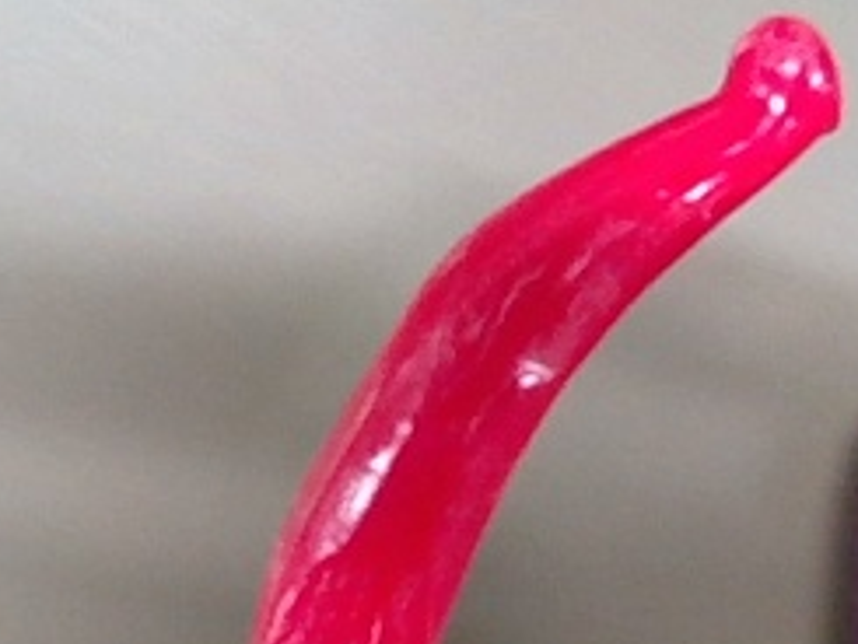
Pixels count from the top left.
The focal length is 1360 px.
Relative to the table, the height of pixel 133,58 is zero inches.
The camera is ten inches above the table.
